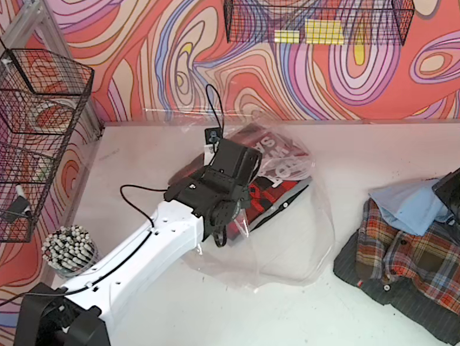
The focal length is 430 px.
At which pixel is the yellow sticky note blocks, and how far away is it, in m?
(322, 32), 0.840 m
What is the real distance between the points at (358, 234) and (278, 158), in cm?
27.4
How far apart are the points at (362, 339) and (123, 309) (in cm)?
54.2
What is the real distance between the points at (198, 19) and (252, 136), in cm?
31.1
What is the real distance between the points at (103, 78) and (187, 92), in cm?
22.1
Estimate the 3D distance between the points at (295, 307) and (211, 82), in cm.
62.6
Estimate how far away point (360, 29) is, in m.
1.055
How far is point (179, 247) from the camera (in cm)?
54.8
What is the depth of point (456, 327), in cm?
83.5
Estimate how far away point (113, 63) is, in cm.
111.8
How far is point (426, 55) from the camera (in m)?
1.120
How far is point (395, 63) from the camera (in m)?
1.138
